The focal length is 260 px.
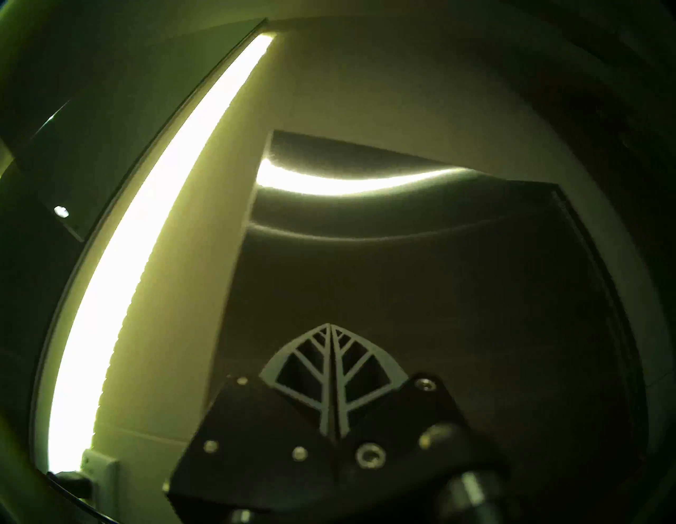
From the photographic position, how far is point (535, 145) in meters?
0.395

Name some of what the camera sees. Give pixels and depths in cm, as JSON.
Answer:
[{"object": "door", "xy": [439, 292], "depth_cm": 24.2}]

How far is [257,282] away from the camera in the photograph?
254 millimetres

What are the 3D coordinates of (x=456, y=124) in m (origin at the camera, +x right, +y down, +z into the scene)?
(0.218, -0.241, 0.425)

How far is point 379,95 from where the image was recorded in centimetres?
48.9

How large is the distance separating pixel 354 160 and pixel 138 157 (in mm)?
295

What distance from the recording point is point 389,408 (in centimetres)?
6.5

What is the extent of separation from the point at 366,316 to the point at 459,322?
0.085m

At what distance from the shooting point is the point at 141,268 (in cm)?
27.3

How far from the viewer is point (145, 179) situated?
31.5 centimetres

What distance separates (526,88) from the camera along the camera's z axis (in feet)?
1.800

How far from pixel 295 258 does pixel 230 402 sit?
0.673 ft

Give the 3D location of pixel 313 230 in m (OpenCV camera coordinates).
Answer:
(-0.023, -0.033, 0.290)

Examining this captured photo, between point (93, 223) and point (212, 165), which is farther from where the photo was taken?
point (212, 165)

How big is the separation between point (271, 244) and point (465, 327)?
21.1 centimetres

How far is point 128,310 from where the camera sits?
9.63 inches
